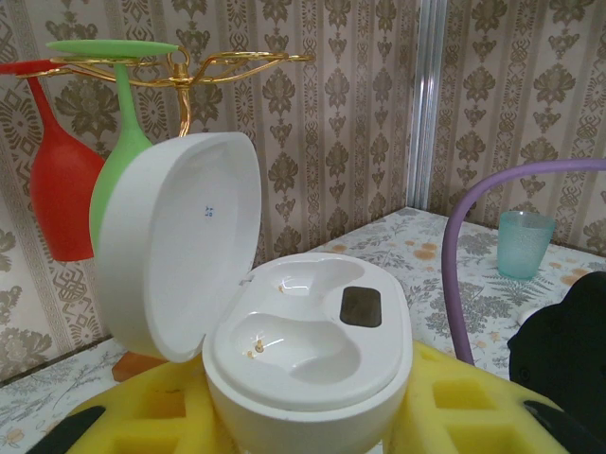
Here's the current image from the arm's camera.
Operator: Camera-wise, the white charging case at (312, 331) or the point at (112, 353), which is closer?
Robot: The white charging case at (312, 331).
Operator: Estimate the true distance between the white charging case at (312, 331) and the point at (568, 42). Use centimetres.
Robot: 83.6 centimetres.
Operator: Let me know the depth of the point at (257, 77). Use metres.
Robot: 0.566 metres.
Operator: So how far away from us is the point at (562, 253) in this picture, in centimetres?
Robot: 67.7 centimetres.
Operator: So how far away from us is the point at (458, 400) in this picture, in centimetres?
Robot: 6.7 centimetres.
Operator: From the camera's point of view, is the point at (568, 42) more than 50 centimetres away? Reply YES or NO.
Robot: YES.
